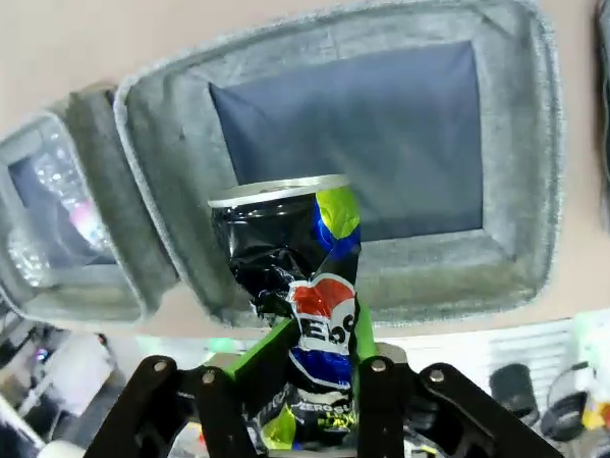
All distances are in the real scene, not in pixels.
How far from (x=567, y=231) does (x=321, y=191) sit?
29.2cm

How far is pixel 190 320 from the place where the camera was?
43.3 centimetres

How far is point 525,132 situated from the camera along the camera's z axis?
0.23 meters

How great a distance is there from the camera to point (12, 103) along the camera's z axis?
0.34 meters

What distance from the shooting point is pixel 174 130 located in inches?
11.33

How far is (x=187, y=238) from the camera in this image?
29.5 cm

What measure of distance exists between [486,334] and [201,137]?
19.85 inches

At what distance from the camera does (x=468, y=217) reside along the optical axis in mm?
292

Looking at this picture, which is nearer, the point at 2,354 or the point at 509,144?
the point at 509,144

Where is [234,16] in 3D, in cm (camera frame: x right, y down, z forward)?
(-5.6, -16.9, 25.8)

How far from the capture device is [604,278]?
0.949ft

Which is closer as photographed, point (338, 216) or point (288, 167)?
point (338, 216)

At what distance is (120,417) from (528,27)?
268 millimetres

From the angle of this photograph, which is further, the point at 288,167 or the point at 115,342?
the point at 115,342

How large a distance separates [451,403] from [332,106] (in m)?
0.23

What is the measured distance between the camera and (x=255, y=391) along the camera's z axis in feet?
0.37

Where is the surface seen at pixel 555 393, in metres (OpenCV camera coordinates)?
(0.486, 0.317, 0.549)

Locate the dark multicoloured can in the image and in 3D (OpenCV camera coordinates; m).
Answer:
[300, 314], at (-0.001, 0.028, 0.119)
